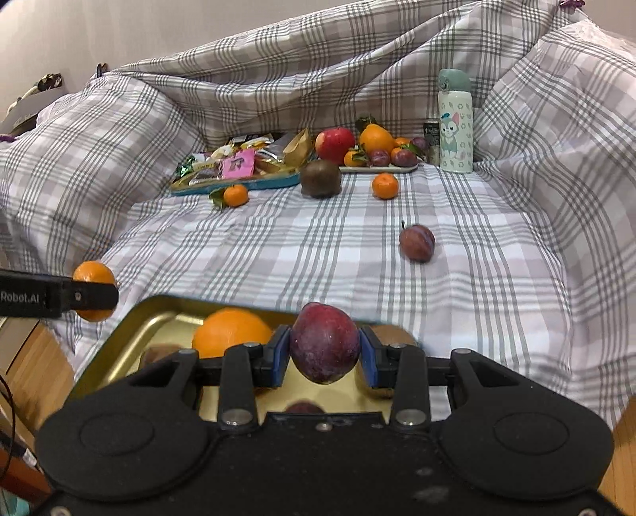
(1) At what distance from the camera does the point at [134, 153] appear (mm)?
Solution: about 509 millimeters
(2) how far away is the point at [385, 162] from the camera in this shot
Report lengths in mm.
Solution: about 504 millimeters
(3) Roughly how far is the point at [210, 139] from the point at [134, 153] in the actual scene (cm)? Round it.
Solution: about 22 centimeters
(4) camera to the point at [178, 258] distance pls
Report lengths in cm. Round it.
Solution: about 39 centimeters
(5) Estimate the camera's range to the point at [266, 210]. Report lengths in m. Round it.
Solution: about 0.45 meters
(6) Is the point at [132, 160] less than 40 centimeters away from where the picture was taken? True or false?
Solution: false
